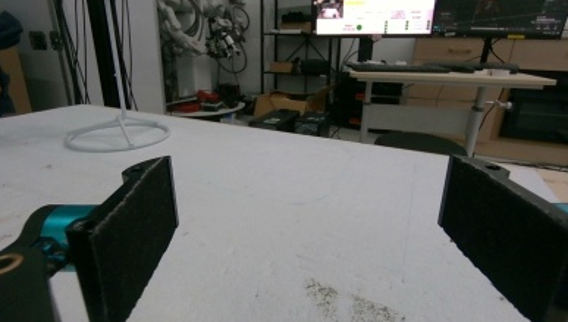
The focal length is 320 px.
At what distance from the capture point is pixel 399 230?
24.5cm

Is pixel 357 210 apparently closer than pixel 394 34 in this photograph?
Yes

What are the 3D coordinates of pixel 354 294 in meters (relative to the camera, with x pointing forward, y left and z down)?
(0.180, -0.039, 0.075)

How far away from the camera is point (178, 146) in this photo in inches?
16.49

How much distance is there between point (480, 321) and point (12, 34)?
520 mm

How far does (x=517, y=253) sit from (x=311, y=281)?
0.435 ft

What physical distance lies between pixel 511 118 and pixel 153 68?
7.851ft

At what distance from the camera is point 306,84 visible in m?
3.135

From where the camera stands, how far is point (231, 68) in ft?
10.845

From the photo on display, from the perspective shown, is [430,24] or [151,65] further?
[151,65]

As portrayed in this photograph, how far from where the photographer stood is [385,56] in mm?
2979

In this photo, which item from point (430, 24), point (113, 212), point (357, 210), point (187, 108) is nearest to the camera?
point (113, 212)

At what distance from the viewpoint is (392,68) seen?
1.453m

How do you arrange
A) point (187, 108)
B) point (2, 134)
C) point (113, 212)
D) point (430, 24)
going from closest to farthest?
1. point (113, 212)
2. point (2, 134)
3. point (430, 24)
4. point (187, 108)

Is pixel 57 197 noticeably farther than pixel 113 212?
Yes

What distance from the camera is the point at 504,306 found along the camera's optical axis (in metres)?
0.176

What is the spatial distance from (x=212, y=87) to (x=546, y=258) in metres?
3.319

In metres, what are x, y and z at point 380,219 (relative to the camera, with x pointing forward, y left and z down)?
(0.257, -0.077, 0.047)

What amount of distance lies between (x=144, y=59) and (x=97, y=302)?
7.318 ft

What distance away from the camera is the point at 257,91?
3344 millimetres

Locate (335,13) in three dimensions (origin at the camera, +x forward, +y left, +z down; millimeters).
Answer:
(1634, -261, -752)

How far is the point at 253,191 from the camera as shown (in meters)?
0.298

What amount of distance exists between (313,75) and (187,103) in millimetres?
1150
